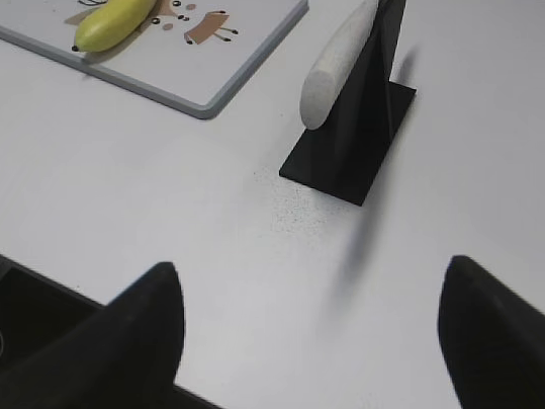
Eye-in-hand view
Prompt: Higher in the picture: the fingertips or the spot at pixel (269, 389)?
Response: The fingertips

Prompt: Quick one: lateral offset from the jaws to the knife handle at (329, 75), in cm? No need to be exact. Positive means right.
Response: +1

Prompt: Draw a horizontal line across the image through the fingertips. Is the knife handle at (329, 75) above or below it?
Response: Above

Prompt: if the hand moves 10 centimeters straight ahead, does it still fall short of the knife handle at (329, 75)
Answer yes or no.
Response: Yes

